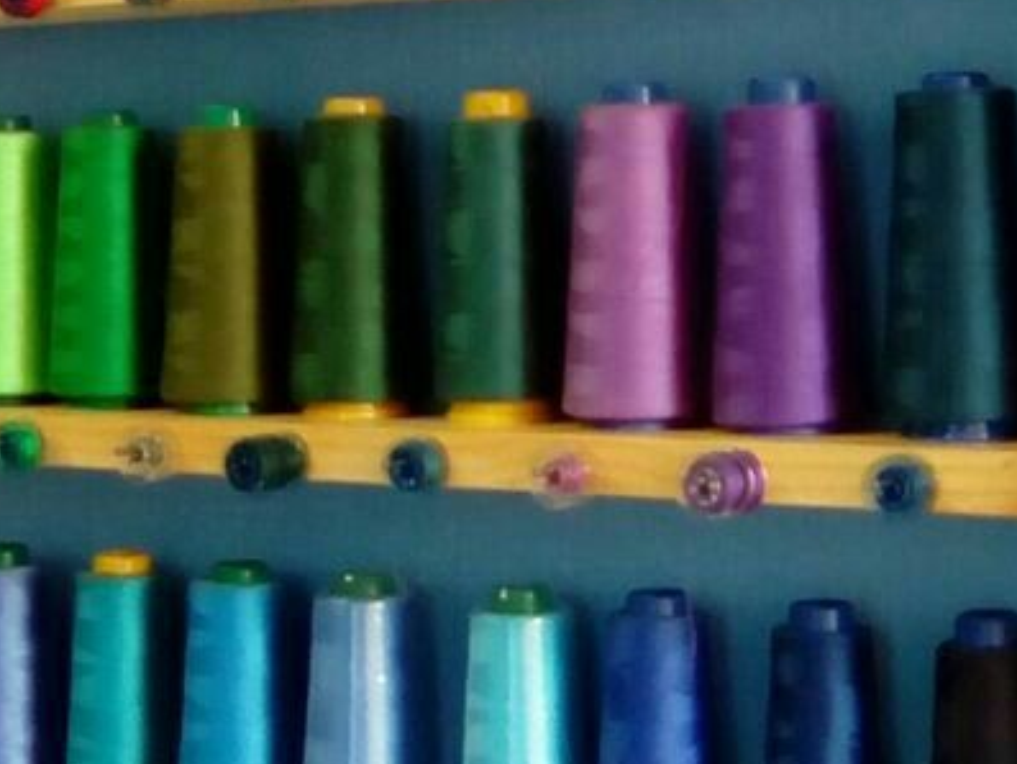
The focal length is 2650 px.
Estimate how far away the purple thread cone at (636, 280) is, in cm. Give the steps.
Opposite edges: (627, 96), (627, 432)
Actual size ~ 14.9 cm
Size in pixels = 432 - 96 = 336 px
Distance from the camera = focal length * actual size / size in pixels = 2650 * 14.9 / 336 = 117.5 cm
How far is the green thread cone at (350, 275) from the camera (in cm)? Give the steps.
Opposite edges: (344, 95), (342, 412)
Actual size ~ 15.2 cm
Size in pixels = sqrt((344 - 342)**2 + (412 - 95)**2) = 317 px
Distance from the camera = focal length * actual size / size in pixels = 2650 * 15.2 / 317 = 127.1 cm
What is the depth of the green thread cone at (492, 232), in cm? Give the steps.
Opposite edges: (486, 89), (486, 414)
Actual size ~ 15.1 cm
Size in pixels = 414 - 89 = 325 px
Distance from the camera = focal length * actual size / size in pixels = 2650 * 15.1 / 325 = 123.1 cm
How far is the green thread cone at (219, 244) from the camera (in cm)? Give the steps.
Opposite edges: (227, 108), (210, 417)
Actual size ~ 15.3 cm
Size in pixels = sqrt((227 - 210)**2 + (417 - 108)**2) = 309 px
Distance from the camera = focal length * actual size / size in pixels = 2650 * 15.3 / 309 = 131.2 cm
